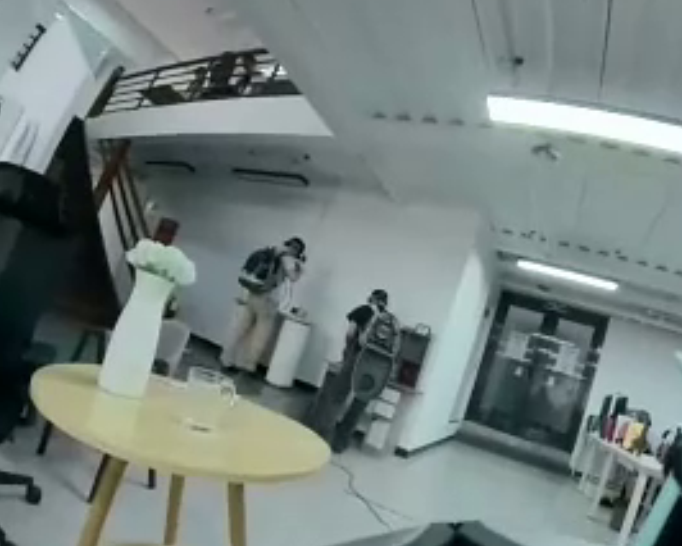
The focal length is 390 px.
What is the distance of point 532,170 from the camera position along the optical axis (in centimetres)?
313.7

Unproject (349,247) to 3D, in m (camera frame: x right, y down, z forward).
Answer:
(0.098, -0.298, 4.558)

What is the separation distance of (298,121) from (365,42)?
135.2 centimetres

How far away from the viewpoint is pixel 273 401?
3404 millimetres

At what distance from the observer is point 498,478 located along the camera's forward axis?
359.0cm

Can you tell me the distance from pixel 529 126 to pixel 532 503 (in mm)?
3343

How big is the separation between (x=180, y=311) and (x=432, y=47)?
455.8cm

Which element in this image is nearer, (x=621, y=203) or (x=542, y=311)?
(x=621, y=203)

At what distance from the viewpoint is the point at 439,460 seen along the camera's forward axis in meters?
3.856

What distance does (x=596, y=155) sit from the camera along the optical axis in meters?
2.537

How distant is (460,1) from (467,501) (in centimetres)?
356.3

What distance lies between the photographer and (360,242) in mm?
4526

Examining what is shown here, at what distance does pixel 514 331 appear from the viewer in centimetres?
528.8

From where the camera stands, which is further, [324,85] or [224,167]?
[224,167]

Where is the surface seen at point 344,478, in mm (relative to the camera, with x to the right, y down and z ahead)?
(-27, 1550, 2730)

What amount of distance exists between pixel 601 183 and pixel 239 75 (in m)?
4.469

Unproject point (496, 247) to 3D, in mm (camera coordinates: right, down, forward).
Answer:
(2007, -380, 4835)

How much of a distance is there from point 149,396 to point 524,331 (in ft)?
17.810

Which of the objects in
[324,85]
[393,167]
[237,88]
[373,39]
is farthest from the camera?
[237,88]

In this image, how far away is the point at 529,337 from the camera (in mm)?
5161

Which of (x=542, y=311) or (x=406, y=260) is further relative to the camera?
(x=542, y=311)

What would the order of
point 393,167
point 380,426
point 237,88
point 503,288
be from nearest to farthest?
point 380,426 → point 393,167 → point 237,88 → point 503,288

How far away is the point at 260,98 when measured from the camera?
14.052ft
